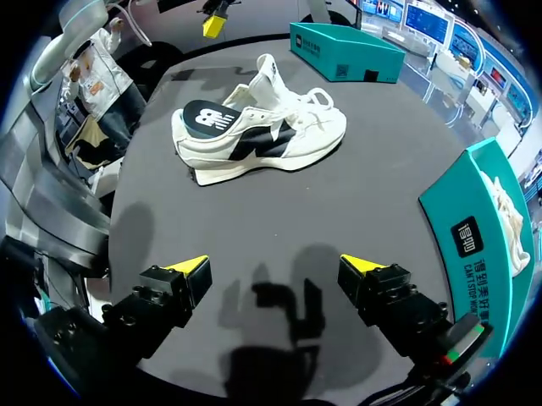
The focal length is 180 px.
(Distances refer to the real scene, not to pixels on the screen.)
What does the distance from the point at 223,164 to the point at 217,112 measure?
80 mm

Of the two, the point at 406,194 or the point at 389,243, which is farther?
the point at 406,194

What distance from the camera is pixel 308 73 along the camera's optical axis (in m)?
0.470

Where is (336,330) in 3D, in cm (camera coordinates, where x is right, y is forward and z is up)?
(8.1, 17.5, -17.8)

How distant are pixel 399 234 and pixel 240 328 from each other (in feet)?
0.878

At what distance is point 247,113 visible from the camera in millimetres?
205

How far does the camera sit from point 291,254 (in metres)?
0.231

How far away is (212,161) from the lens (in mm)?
249

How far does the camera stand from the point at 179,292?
6.4cm

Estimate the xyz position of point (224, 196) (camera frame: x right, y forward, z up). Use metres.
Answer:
(-0.080, 0.280, -0.003)

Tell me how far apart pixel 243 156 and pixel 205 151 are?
56 mm

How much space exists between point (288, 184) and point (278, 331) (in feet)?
0.713

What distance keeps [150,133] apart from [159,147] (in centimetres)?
9.8

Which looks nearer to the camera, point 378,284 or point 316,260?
point 378,284

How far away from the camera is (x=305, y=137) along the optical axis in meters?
0.260

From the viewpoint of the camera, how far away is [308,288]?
0.207 metres

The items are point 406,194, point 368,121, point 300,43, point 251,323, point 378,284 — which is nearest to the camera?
point 378,284

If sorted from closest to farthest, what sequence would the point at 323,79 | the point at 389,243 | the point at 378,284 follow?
1. the point at 378,284
2. the point at 389,243
3. the point at 323,79

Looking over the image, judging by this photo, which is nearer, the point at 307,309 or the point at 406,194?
the point at 307,309

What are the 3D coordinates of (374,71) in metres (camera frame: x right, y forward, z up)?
(0.316, 0.404, 0.391)

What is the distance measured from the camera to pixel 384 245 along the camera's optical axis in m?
0.222

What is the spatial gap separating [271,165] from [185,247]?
18.9cm

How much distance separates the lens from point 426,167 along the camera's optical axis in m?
0.280
